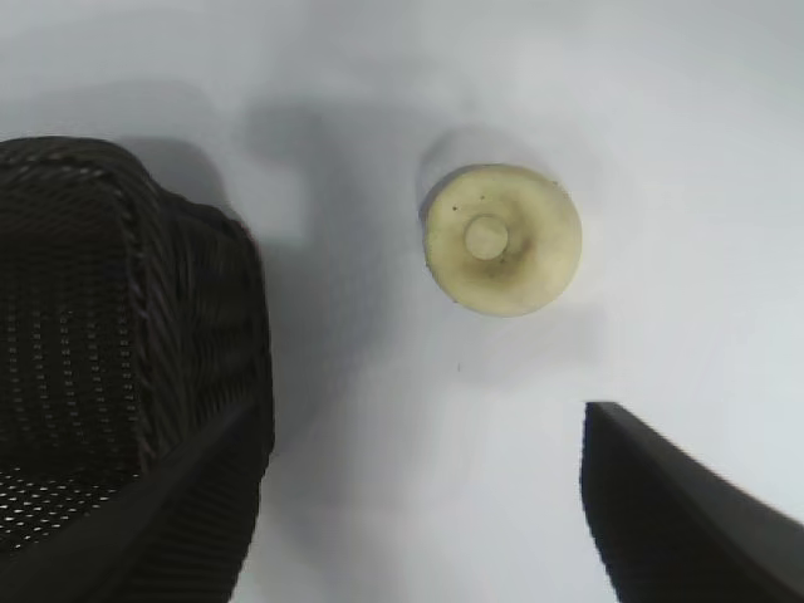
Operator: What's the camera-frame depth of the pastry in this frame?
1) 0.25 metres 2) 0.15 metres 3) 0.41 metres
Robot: 1)
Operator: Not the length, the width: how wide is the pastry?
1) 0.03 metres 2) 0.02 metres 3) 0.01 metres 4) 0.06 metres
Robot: 4)
